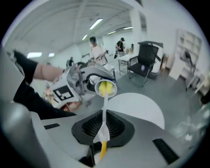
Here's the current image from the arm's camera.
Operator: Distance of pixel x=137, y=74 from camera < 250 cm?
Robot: Yes.
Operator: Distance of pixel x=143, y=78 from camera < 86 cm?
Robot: No.
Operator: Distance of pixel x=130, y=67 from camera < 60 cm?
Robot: No.
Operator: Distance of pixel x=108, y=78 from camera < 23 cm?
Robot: Yes.
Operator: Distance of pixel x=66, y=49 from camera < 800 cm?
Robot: Yes.
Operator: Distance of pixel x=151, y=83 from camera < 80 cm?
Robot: No.
